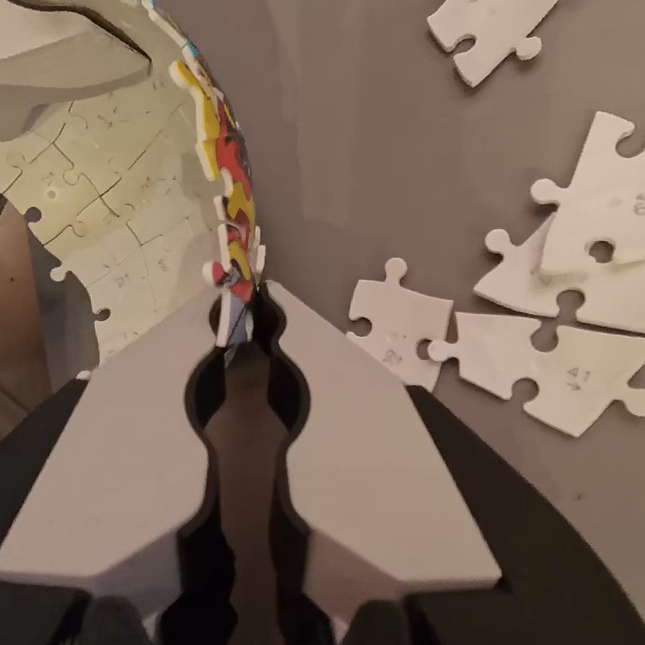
For this image, determine the depth of the shell near (120,170). In millimeters, please. Number only.
=> 172
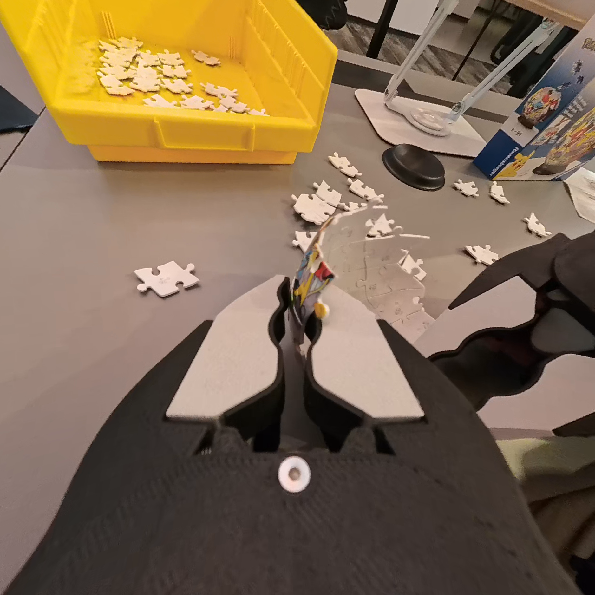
For this image, determine the depth of the yellow bin near (202,131). In millimeters, please. Number only.
=> 211
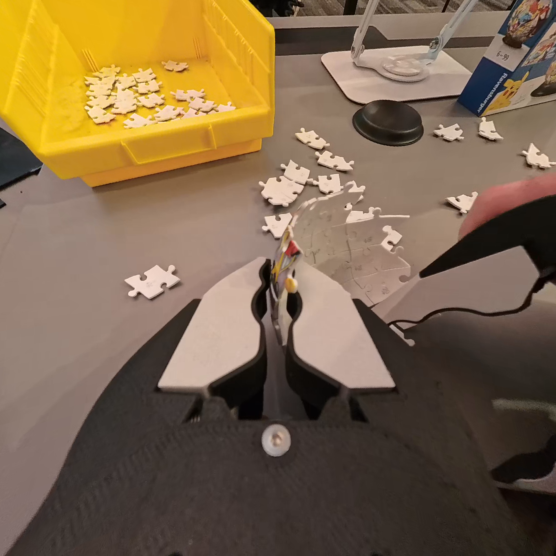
For this image, determine the depth of the yellow bin near (168,144). In millimeters, please. Number only.
=> 215
